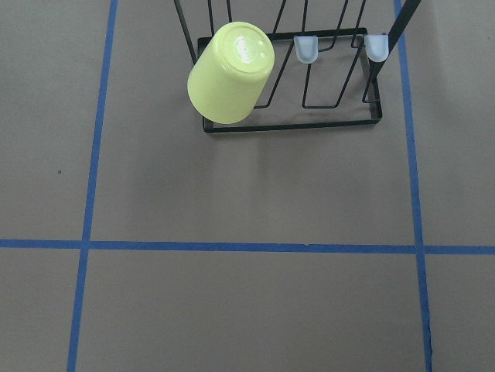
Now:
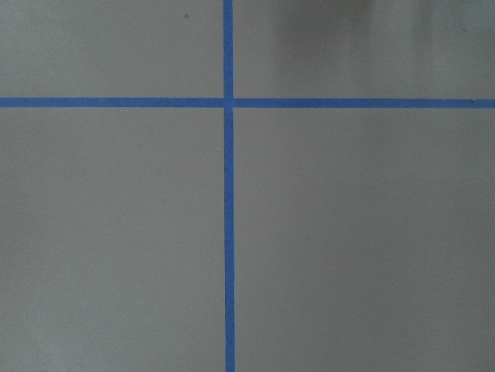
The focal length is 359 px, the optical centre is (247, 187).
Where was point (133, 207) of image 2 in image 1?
out of view
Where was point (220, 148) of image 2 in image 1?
[72, 285]
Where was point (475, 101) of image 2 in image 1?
[307, 246]
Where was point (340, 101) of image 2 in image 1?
[183, 245]
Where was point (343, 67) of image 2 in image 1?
[188, 214]
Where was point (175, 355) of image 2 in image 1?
out of view
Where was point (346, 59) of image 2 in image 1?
[191, 208]
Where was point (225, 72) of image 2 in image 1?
[85, 218]
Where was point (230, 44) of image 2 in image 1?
[92, 195]
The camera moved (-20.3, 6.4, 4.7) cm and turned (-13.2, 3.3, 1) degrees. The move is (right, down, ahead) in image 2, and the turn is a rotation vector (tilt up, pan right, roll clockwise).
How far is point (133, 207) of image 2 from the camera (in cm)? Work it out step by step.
In image 1: out of view, so can't triangulate
Depth ≈ 38.2 cm
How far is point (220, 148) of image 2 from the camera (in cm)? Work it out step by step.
In image 1: (72, 285)
Lens distortion: small
Without the rotation = (72, 285) rotated by (13.2, -3.3, -1) degrees = (54, 205)
Disparity in x = 54 − 220 = -166 px
Pixels from centre = 54 − 247 = -193 px
Depth = (focal length × move right − pixels from centre × move ahead) / disparity = (359 × (-20.3) − (-193) × 4.7) / (-166) = (-7287.7 − (-907.1)) / (-166) = -6380.6 / (-166) = 38.4 cm
